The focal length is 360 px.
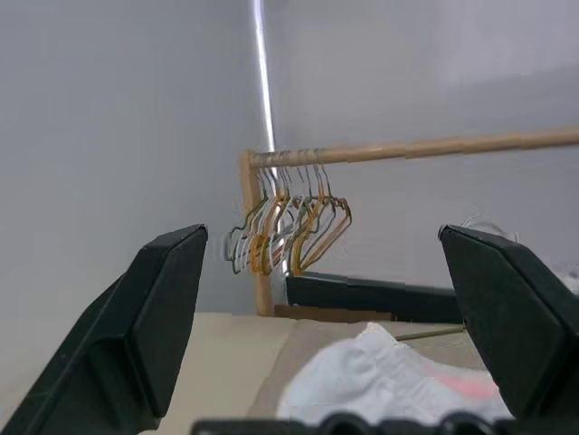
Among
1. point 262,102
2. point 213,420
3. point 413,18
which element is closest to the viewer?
point 213,420

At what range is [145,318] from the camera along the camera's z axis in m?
0.065

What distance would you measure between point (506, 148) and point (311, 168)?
1.040ft

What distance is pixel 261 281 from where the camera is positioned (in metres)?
0.716

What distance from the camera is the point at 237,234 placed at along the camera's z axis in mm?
634

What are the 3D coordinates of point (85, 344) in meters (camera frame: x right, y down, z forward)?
(-0.034, 0.021, 0.060)

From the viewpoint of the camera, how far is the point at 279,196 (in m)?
0.696

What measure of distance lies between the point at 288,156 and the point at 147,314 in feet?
2.023

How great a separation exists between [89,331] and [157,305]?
0.040 feet

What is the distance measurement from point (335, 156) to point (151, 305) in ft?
1.981

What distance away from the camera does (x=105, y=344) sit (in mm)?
62

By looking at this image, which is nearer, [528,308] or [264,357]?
[528,308]

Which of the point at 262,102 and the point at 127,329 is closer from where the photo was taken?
the point at 127,329

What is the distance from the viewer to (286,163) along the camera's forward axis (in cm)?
66.7

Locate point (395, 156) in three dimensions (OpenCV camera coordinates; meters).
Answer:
(0.193, -0.110, 0.622)

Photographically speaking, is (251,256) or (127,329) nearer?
(127,329)

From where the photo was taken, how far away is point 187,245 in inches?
3.47

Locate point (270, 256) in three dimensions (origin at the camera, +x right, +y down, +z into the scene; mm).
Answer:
(-25, 63, 593)

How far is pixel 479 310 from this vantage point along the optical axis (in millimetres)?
86

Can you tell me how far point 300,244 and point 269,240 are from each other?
0.056m

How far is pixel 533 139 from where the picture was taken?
19.93 inches

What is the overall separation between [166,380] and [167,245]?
0.094ft

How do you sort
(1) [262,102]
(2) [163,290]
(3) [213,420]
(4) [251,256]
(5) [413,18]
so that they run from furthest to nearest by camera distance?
(1) [262,102], (5) [413,18], (4) [251,256], (2) [163,290], (3) [213,420]
